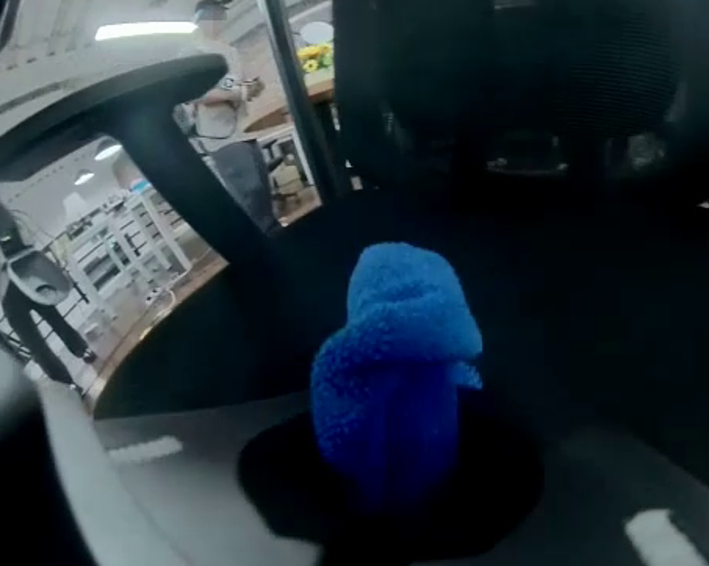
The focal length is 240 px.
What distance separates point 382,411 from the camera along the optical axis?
0.213 feet

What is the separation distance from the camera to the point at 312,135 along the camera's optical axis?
1.393 feet

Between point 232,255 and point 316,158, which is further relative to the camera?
point 316,158

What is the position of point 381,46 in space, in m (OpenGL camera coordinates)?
(0.017, 0.242, -0.175)

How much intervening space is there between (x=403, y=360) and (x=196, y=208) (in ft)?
0.836

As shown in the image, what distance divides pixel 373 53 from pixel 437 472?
32.7 cm

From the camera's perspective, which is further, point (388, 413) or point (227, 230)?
point (227, 230)

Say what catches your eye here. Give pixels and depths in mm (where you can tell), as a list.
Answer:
- seat (645, 336)
- cloth (395, 352): 64 mm

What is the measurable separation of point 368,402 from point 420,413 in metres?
0.016

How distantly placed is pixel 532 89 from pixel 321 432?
0.287 meters

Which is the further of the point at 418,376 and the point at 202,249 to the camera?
the point at 202,249

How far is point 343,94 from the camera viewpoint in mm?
241

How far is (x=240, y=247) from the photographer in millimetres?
266

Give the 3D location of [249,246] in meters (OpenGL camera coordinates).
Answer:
(-0.125, 0.042, -0.273)

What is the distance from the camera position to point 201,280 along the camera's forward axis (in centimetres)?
158.9

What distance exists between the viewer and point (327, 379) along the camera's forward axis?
0.068m

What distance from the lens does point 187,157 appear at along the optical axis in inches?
7.68

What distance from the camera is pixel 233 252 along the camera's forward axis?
0.862 feet
